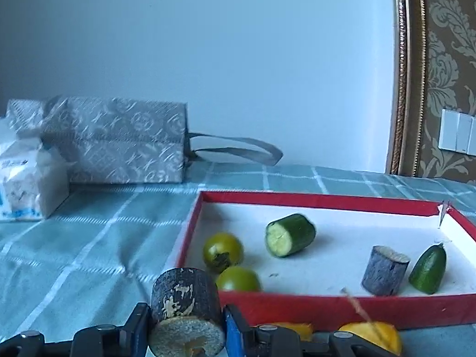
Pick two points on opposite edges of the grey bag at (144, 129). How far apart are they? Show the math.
Real span: about 11.7 cm
Opposite edges: (143, 182), (145, 100)
Span in the image = sqrt((145 - 143)^2 + (182 - 100)^2) = 82 px
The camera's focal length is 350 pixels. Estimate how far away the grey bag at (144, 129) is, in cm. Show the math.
Depth = focal length * real span / span in the image = 350 * 11.7 / 82 = 49.9 cm
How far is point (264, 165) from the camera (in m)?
0.591
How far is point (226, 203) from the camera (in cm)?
38.7
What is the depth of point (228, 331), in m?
0.125
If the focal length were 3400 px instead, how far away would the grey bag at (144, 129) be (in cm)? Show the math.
Depth = focal length * real span / span in the image = 3400 * 11.7 / 82 = 485.1 cm
